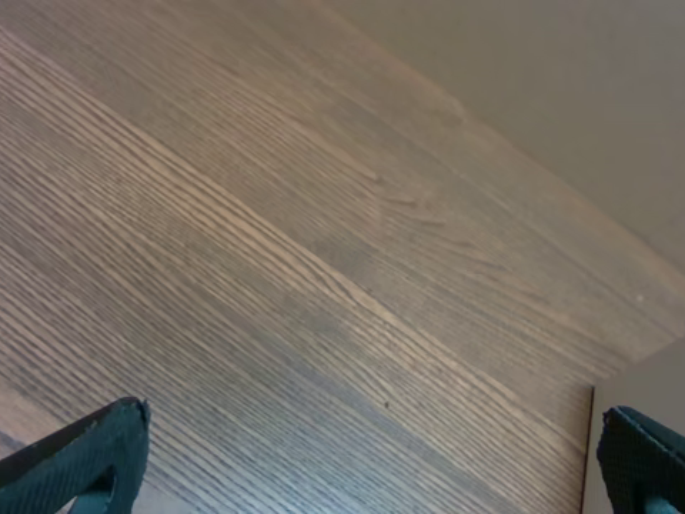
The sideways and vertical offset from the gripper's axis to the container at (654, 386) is 18.2 cm to the right and 13.6 cm down.
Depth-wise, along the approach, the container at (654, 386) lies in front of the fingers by 16.4 cm.
